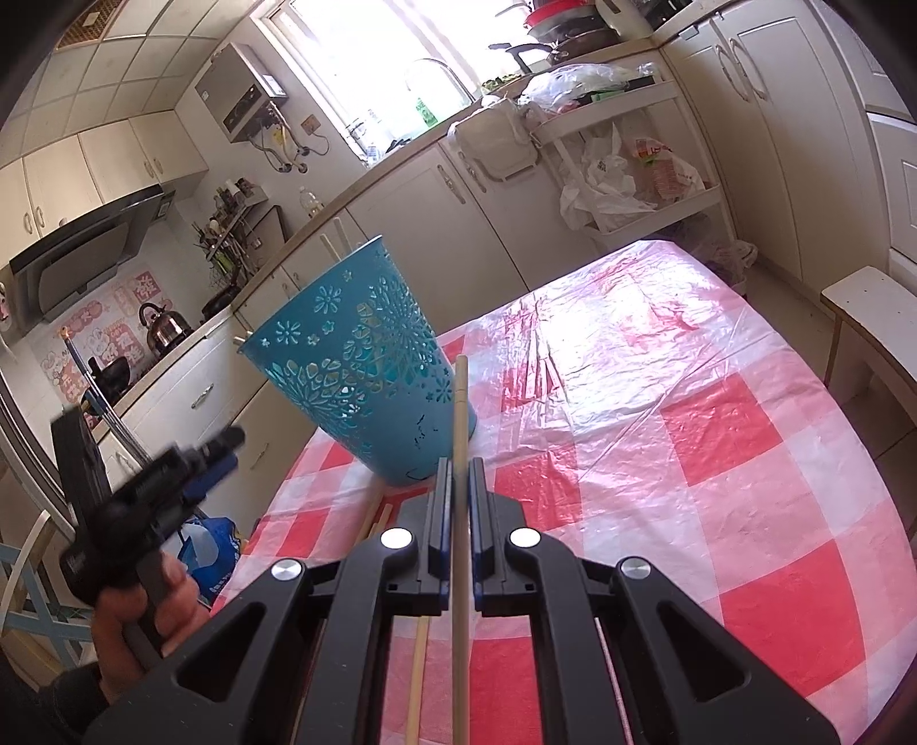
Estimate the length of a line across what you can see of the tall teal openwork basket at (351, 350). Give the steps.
Physical span ~ 10.5 cm
Opposite edges: (318, 425), (430, 326)
Span in the image = sqrt((430 - 318)**2 + (425 - 326)**2) = 149 px
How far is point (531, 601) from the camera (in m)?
0.066
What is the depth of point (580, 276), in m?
0.371
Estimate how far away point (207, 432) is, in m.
1.067
